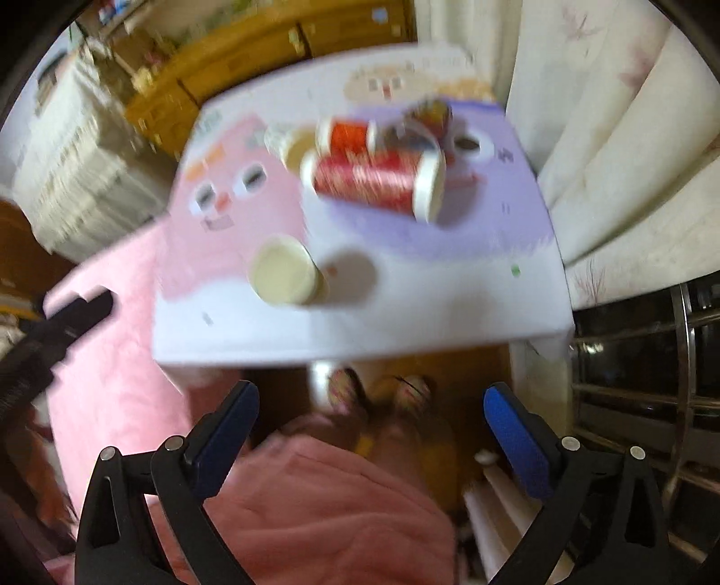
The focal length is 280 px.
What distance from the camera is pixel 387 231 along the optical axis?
1.277ft

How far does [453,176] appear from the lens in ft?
1.28

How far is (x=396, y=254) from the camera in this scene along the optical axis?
1.255 ft

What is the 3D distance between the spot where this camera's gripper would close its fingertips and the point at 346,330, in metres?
0.25

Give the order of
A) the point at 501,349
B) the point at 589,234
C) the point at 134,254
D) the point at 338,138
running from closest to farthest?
1. the point at 589,234
2. the point at 338,138
3. the point at 134,254
4. the point at 501,349

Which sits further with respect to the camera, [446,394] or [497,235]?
[446,394]

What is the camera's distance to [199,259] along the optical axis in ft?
1.40

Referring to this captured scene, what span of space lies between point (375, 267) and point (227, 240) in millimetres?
262

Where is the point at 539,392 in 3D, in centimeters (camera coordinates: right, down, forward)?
(61.3, 30.5, 81.0)

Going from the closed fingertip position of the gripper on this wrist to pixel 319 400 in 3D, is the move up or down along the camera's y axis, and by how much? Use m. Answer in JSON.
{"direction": "down", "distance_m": 0.368}

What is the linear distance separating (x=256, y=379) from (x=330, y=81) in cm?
118.0

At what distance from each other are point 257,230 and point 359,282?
19.8cm

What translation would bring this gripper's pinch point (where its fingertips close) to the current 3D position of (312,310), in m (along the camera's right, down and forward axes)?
(-0.078, -0.031, 0.255)

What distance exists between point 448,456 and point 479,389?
31.5 centimetres

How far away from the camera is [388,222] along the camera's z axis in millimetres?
391

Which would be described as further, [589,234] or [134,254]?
[134,254]

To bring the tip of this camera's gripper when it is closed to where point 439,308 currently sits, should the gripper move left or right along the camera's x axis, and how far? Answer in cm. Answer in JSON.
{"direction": "right", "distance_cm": 9.6}

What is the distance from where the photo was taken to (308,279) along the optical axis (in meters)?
0.30

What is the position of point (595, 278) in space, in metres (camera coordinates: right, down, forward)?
(0.301, -0.037, 0.272)

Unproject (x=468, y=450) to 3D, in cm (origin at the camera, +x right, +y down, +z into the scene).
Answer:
(42.3, 60.5, 99.3)

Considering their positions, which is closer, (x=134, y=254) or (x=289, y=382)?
(x=134, y=254)

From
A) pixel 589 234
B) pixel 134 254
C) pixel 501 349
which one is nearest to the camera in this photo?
pixel 589 234

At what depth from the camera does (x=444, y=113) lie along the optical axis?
0.36 meters

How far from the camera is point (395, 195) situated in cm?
32.5

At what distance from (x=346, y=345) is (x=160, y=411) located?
640 mm

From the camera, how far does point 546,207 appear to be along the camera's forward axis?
1.191ft

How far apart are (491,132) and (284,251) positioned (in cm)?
42.4
